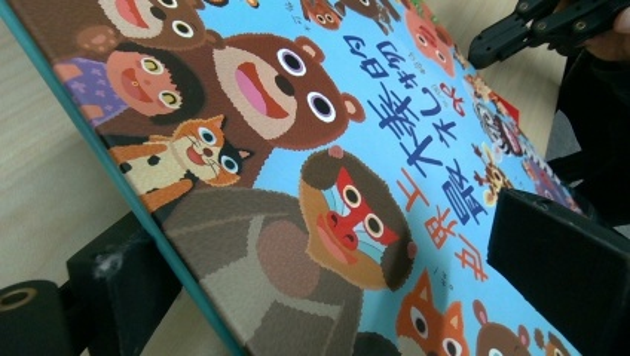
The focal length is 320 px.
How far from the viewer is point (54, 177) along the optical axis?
13.7 cm

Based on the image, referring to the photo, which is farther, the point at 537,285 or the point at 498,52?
the point at 498,52

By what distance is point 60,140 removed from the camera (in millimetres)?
143

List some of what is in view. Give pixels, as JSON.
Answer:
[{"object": "cover", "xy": [335, 149]}]

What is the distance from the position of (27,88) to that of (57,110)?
0.051ft

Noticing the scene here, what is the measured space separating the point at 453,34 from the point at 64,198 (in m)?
0.327

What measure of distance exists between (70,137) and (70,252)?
5.2 cm

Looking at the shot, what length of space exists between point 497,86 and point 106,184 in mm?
326

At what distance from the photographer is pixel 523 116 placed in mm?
309

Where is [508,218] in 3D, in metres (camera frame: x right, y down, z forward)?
(0.052, 0.011, 0.085)

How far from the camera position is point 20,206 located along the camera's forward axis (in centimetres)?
12.9

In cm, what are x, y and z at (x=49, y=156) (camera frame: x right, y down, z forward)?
(-11.6, -0.9, 13.9)

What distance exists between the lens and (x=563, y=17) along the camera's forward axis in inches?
8.59

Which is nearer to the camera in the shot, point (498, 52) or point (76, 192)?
point (76, 192)

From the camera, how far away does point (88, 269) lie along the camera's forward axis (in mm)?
54

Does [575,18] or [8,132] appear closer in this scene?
[8,132]

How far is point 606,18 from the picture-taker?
21.1cm

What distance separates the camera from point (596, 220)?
385mm
